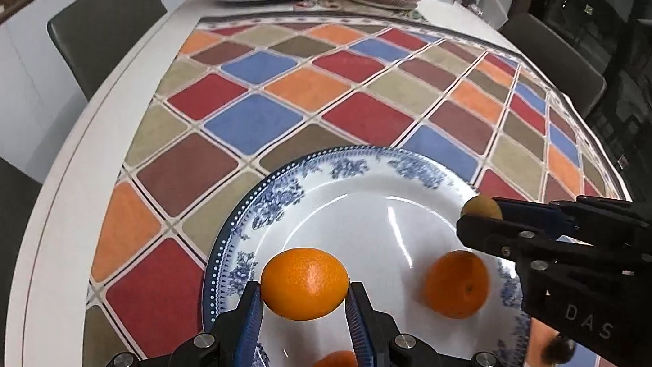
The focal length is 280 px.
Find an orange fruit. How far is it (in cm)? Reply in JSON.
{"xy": [303, 284], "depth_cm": 10.7}
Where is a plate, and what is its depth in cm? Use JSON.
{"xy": [383, 208], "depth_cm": 18.6}
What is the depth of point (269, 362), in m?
0.132
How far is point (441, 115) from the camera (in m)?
0.252
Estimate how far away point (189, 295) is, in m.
0.158
